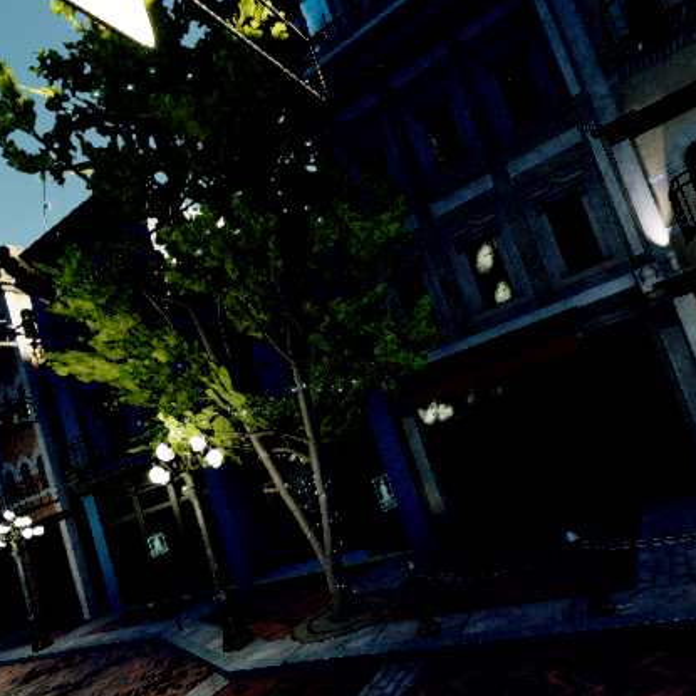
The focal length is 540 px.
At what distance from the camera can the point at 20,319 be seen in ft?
60.5

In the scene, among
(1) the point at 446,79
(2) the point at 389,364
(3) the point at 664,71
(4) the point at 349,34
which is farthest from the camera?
(4) the point at 349,34

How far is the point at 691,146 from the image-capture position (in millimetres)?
9030

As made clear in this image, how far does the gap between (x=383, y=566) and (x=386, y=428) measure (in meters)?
2.75

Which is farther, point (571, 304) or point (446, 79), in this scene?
point (446, 79)

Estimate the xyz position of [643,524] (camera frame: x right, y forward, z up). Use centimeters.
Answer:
(440, 770, -264)

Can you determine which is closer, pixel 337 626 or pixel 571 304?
pixel 337 626

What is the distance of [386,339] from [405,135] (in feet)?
20.9

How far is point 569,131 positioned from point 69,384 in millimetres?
14814

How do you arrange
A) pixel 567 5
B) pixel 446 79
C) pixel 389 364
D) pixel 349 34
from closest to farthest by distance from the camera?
1. pixel 389 364
2. pixel 567 5
3. pixel 446 79
4. pixel 349 34

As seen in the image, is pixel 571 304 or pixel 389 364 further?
pixel 571 304

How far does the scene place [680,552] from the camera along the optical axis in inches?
244

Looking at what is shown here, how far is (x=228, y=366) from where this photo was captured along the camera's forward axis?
351 inches

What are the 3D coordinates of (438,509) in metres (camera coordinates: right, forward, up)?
(1.87, 10.77, -3.34)

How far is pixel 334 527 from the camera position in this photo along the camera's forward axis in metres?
8.18

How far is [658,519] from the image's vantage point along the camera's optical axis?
304 inches

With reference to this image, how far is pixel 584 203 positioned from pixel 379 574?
25.3 ft

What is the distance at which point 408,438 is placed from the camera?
11.1m

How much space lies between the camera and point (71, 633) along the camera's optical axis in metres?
14.5

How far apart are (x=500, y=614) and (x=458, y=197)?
7596 mm

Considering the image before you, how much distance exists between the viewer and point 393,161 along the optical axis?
11799 millimetres

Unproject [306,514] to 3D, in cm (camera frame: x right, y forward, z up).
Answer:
(-66, 833, -265)

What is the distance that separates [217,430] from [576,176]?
24.8 feet
